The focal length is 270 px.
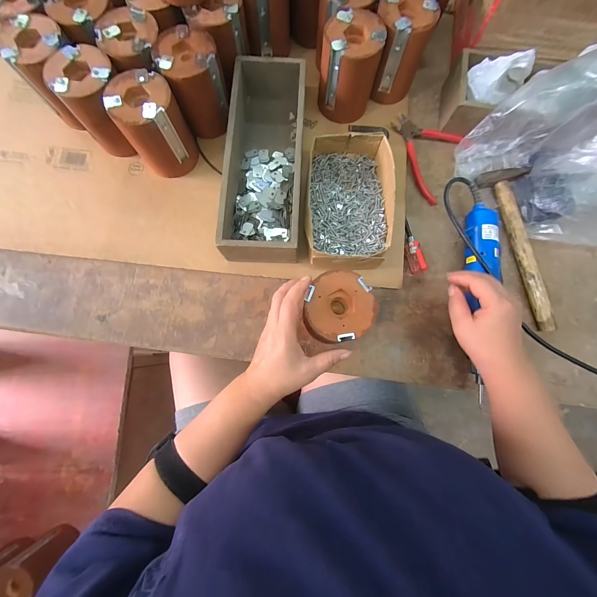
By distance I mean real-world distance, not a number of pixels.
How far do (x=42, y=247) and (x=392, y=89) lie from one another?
566 mm

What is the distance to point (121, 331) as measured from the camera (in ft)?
1.25

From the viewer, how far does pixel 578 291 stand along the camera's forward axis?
401 mm

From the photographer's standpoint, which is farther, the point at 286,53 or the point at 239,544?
the point at 286,53

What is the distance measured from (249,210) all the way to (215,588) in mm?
367

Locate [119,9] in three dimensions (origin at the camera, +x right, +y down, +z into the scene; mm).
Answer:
(-233, -375, 353)

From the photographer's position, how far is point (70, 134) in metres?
0.42

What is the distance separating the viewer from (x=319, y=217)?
1.231 ft

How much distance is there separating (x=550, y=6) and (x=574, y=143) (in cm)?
17.8

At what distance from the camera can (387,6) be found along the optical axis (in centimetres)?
35.2

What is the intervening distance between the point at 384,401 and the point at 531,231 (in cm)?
33.4

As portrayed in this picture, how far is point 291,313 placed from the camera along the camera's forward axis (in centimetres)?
28.2

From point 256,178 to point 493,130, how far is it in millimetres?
351

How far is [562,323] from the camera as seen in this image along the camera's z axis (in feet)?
1.27

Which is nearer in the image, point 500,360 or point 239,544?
point 239,544

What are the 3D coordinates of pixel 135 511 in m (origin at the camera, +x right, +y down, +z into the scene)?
(-0.135, 0.176, 0.225)

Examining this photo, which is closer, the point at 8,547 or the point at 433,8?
the point at 433,8

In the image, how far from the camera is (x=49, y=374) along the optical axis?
23.53 inches

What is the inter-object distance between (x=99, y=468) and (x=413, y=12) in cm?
92.6

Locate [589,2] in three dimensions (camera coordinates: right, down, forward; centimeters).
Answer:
(35.8, -36.3, 33.4)

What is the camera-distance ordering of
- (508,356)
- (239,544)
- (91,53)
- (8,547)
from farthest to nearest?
(8,547)
(91,53)
(508,356)
(239,544)

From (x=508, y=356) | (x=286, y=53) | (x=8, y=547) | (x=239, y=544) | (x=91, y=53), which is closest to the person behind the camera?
(x=239, y=544)

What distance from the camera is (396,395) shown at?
431mm
